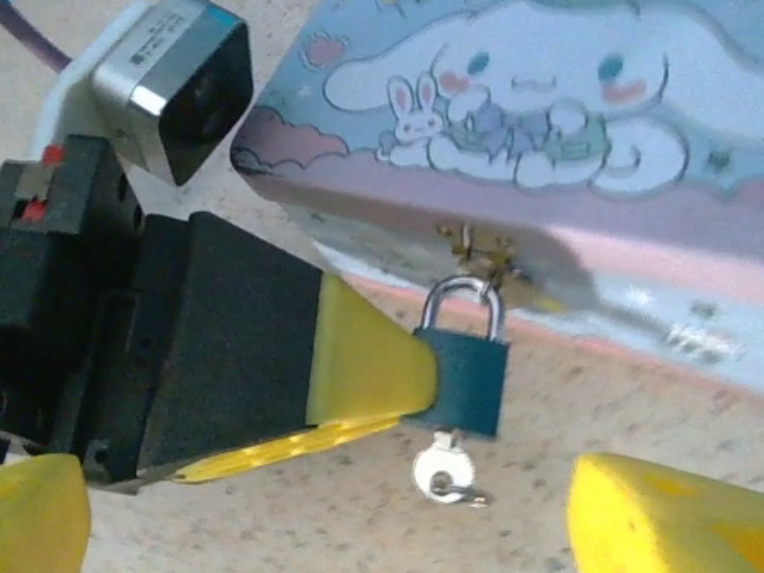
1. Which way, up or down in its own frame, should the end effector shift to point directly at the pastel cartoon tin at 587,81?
It's up.
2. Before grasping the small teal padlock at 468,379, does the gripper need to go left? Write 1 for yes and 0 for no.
0
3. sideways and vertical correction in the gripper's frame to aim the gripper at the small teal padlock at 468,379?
Move 4 cm right and 3 cm down.
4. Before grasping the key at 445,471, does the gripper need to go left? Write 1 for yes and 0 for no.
0
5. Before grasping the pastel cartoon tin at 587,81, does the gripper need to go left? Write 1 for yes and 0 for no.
0
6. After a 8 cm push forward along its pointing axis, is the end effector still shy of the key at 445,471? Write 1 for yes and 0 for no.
0
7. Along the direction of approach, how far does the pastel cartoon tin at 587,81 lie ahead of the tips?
9 cm ahead.
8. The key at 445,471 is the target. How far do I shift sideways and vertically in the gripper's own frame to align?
Shift 3 cm right and 5 cm down.
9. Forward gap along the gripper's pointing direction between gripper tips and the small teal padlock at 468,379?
Approximately 6 cm.
